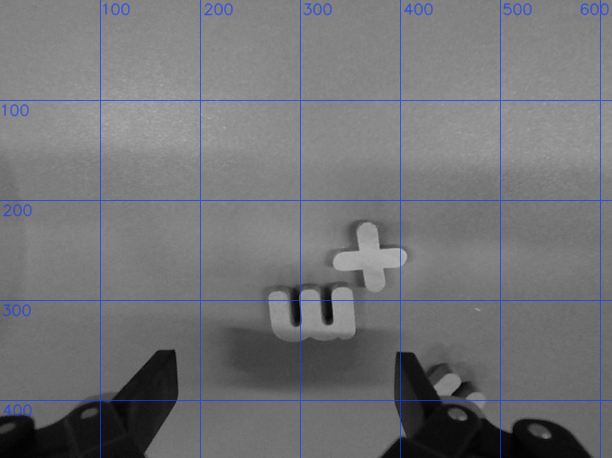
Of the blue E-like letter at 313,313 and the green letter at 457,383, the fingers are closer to the blue E-like letter.
